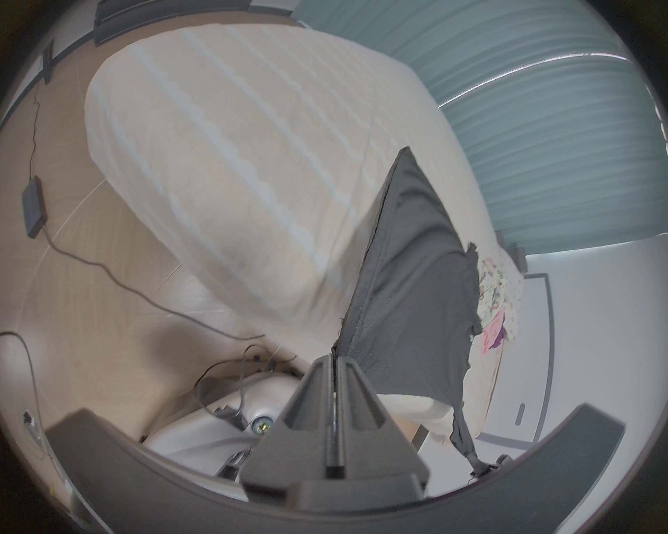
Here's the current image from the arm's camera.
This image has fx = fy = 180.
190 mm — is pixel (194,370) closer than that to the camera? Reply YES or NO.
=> NO
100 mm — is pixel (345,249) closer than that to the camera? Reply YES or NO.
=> NO
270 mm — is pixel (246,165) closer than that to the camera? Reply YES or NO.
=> YES
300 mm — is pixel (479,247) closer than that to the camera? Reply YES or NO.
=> NO
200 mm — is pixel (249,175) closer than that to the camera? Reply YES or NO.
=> YES
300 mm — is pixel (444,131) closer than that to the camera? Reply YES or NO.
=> NO
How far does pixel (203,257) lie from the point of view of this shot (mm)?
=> Approximately 161 mm.
